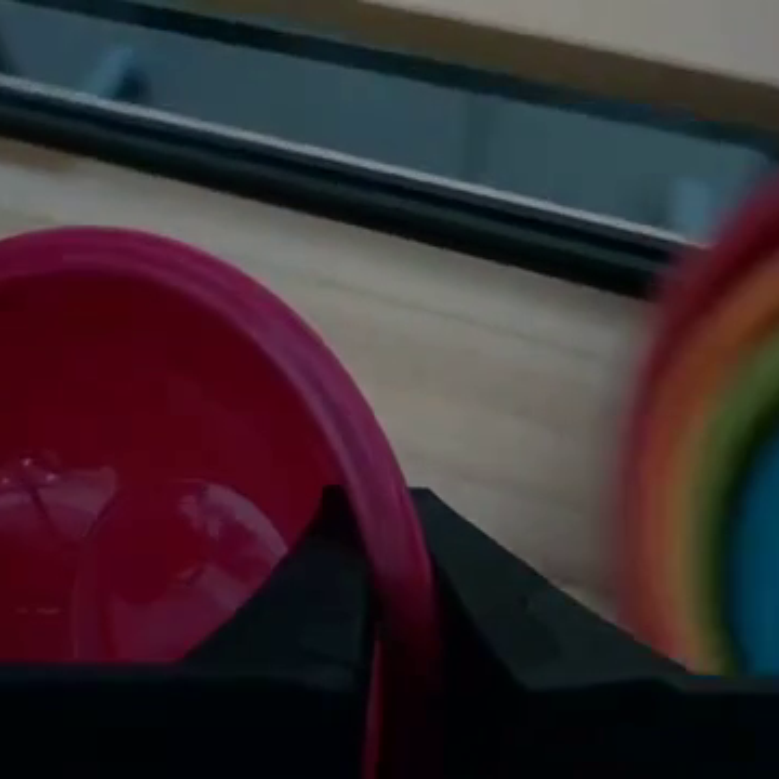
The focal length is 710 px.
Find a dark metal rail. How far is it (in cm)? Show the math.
Pixel: (262, 152)
Opposite edges: (142, 169), (156, 111)
Apparent size = √((156 - 142)² + (169 - 111)²) = 60 px
Actual size ≈ 3.1 cm
Distance = focal length × actual size / apparent size = 710 × 3.1 / 60 = 36.7 cm
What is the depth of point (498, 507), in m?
0.274
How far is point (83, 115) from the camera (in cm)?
36.0
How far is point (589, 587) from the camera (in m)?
0.259
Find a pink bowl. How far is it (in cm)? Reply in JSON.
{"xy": [24, 498], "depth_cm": 13.7}
